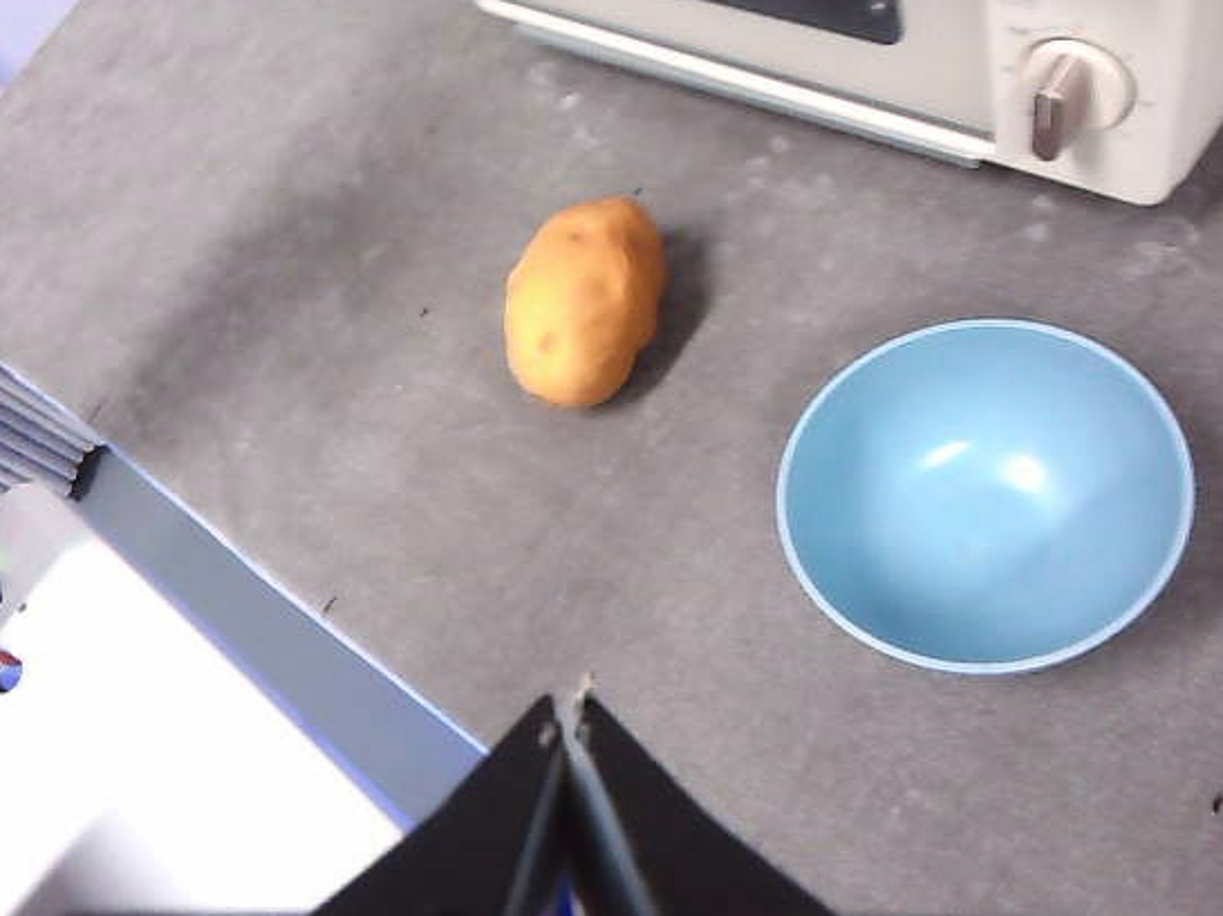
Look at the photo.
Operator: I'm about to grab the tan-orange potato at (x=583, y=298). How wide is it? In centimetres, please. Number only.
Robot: 6.8
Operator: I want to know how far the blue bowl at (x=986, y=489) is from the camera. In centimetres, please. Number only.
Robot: 37.1
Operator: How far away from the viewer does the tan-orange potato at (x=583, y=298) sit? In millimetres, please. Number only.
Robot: 417
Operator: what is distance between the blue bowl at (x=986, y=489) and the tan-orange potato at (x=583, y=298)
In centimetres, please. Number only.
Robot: 17.4
